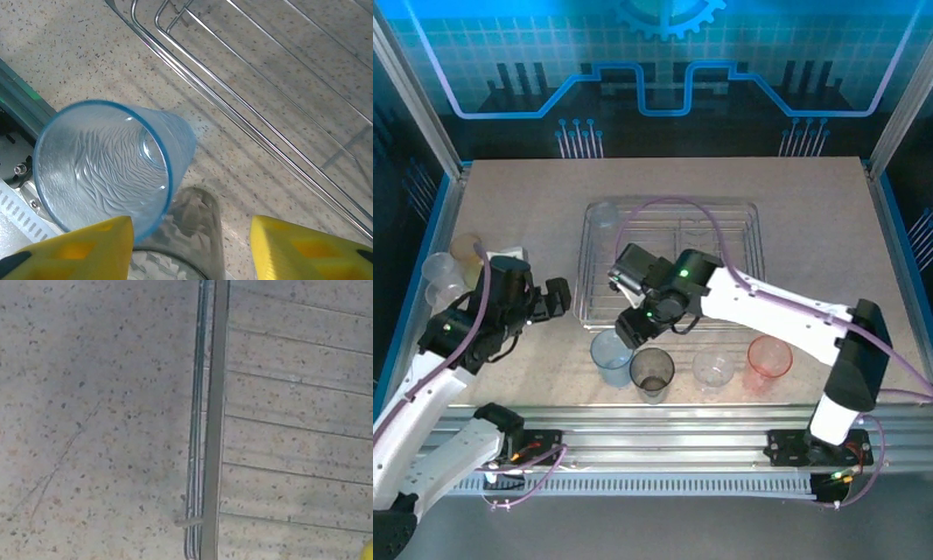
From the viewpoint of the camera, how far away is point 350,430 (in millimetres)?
360

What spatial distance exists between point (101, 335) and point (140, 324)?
30 millimetres

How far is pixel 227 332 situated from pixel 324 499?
0.555 feet

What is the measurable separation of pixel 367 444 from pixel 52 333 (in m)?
0.234

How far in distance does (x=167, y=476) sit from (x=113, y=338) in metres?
0.098

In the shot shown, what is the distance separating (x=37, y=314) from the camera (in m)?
0.303

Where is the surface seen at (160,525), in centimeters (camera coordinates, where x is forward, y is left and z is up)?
(30.0, 1.7, -6.5)

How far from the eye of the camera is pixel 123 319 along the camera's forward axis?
0.322 meters

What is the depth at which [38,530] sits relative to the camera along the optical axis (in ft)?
0.902

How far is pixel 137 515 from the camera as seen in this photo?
0.971ft

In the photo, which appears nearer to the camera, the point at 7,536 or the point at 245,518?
the point at 7,536

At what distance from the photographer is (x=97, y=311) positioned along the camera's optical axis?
0.318 metres

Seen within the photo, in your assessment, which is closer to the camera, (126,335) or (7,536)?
(7,536)

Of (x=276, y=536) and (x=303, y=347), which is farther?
(x=303, y=347)

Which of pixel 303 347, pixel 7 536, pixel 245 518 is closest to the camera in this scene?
pixel 7 536

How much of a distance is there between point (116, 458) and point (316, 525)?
0.456 feet

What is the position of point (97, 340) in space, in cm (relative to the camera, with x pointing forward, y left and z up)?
(31.3, 6.0, 5.3)

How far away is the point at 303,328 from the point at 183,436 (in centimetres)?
12.9

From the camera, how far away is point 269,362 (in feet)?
1.153

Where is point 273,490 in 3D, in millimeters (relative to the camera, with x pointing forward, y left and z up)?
(329, -56, -46)

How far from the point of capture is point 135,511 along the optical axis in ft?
0.971

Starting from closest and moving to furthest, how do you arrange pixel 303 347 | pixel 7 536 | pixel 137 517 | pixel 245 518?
pixel 7 536
pixel 137 517
pixel 245 518
pixel 303 347

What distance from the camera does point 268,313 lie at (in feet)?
1.183
